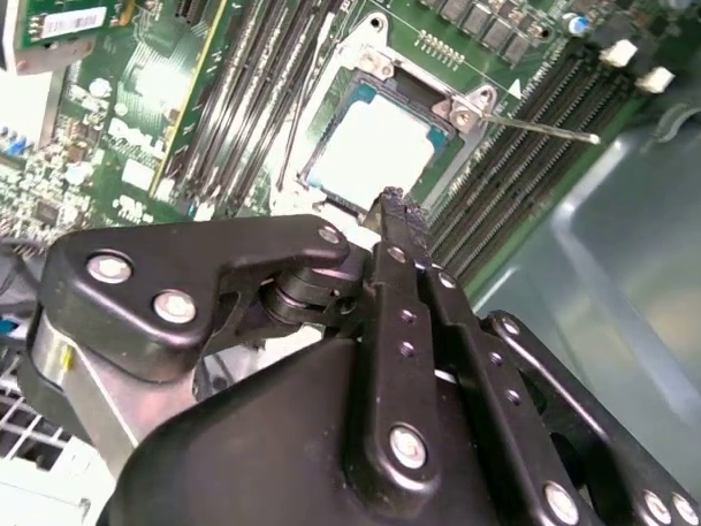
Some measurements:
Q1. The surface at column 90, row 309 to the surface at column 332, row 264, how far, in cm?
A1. That's roughly 5.6 cm.

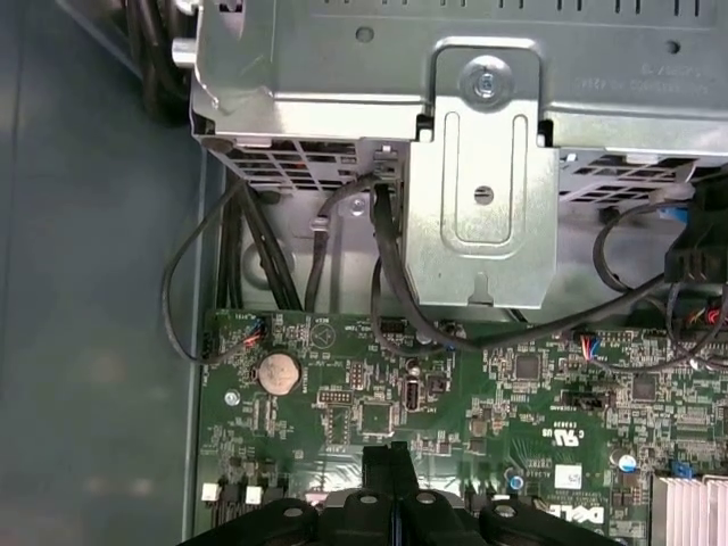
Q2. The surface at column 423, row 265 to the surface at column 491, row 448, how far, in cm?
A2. That's roughly 12.6 cm.

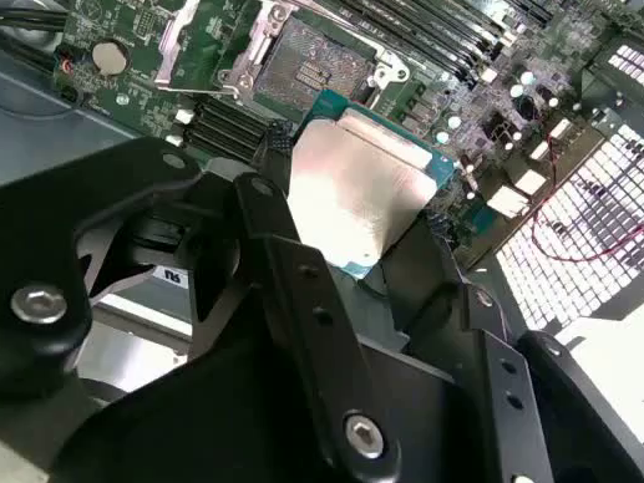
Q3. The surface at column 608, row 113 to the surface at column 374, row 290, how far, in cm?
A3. That's roughly 17.8 cm.

